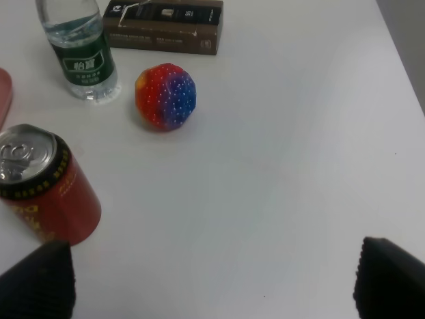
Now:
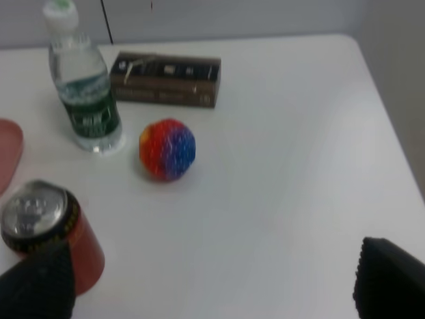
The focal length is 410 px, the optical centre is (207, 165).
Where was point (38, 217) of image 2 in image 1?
[25, 163]
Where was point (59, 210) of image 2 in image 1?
[47, 156]
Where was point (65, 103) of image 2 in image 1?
[55, 47]
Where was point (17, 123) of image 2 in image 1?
[5, 69]
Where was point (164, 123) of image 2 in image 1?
[161, 68]
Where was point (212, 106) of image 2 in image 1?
[214, 53]
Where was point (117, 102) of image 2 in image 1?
[112, 48]
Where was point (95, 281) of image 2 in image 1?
[90, 232]
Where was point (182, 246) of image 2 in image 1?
[181, 197]
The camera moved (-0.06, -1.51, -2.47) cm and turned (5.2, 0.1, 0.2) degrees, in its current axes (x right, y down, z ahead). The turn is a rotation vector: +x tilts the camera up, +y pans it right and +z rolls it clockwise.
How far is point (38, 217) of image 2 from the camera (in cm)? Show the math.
Same point in image 1: (25, 163)
Lens distortion: small
Corrected for the turn = (25, 163) rotated by (-5.2, -0.1, -0.2) degrees = (24, 201)
Shift in y = 201 - 217 = -16 px
Pixels from centre = 201 - 165 = 36 px
Depth = (focal length * move down - pixels from centre * move ahead) / shift = (410 * (-1.51) - 36 * (-2.47)) / (-16) = (-619.1 - (-88.92)) / (-16) = -530.18 / (-16) = 33.1 cm
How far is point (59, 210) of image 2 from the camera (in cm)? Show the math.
Same point in image 1: (47, 156)
Lens distortion: small
Corrected for the turn = (47, 156) rotated by (-5.2, -0.1, -0.2) degrees = (46, 194)
Shift in y = 194 - 210 = -16 px
Pixels from centre = 194 - 165 = 29 px
Depth = (focal length * move down - pixels from centre * move ahead) / shift = (410 * (-1.51) - 29 * (-2.47)) / (-16) = (-619.1 - (-71.63)) / (-16) = -547.47 / (-16) = 34.2 cm
